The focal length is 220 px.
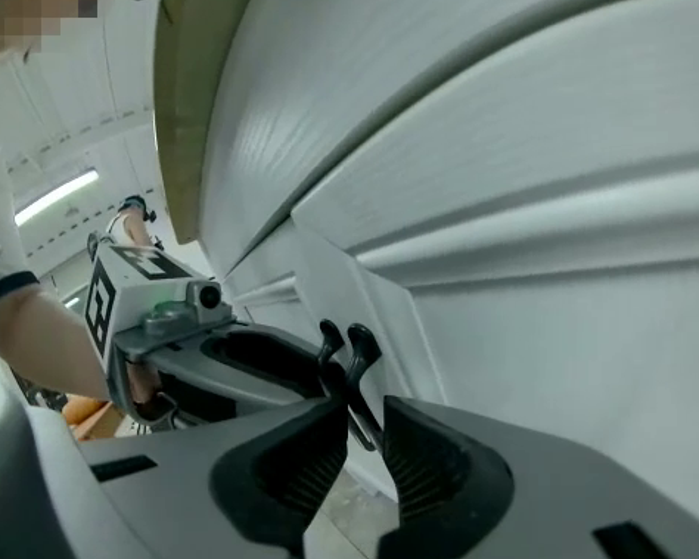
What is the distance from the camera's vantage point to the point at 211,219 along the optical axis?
0.23 metres

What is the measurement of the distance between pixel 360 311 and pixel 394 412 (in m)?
0.05

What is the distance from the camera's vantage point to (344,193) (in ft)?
0.23

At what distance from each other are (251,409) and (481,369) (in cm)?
11.0

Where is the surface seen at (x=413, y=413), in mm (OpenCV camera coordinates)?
(26, 56, 81)

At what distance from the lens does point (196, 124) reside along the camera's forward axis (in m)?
0.13

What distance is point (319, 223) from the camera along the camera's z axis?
0.09 meters

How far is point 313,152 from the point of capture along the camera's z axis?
0.240 ft

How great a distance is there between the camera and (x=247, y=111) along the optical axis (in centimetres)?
9.3

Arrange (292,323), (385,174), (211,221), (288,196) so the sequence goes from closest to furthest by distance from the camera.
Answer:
(385,174)
(288,196)
(292,323)
(211,221)

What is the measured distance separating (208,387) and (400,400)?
3.93 inches

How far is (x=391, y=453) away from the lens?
0.09 metres

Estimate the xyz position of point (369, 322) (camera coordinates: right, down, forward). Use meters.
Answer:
(0.008, 0.019, 0.095)

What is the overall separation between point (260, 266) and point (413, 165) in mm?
152

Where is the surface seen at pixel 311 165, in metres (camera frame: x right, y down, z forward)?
(-0.014, -0.041, 0.077)

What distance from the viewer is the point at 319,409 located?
0.09 m

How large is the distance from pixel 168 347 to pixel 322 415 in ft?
0.34

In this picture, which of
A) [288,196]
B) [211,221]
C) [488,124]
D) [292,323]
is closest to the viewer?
[488,124]

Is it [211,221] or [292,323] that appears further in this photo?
[211,221]

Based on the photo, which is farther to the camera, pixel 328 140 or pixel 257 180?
pixel 257 180

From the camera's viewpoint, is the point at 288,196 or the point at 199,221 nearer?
the point at 288,196

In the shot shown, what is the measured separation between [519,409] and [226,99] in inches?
8.05

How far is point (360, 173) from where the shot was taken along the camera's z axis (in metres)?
0.06
